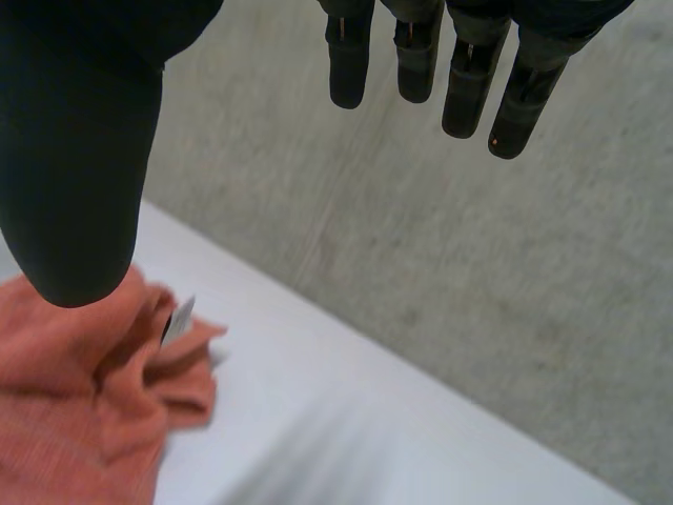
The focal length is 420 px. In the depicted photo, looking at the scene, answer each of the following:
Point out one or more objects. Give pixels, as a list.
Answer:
- small tag (177, 321)

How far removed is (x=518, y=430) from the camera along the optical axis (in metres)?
0.627

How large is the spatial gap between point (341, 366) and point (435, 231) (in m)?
0.252

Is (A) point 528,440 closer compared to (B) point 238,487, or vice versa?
(B) point 238,487

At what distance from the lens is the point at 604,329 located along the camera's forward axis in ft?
1.891

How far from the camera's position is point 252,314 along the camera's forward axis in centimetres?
62.5

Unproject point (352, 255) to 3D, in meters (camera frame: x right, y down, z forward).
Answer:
(0.034, 0.010, 0.703)

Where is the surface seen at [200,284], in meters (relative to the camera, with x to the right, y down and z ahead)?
(-0.204, 0.055, 0.638)

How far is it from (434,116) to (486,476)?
50.1cm

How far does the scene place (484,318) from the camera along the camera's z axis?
0.634 meters

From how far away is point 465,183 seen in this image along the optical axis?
62.6 centimetres

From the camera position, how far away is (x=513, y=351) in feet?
2.045

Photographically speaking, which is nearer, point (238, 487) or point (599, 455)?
point (238, 487)

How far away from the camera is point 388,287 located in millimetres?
685

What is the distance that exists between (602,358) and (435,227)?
29.7 centimetres

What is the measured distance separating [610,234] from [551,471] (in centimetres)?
33.6

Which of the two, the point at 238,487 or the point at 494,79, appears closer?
the point at 238,487

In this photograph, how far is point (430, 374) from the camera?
673mm
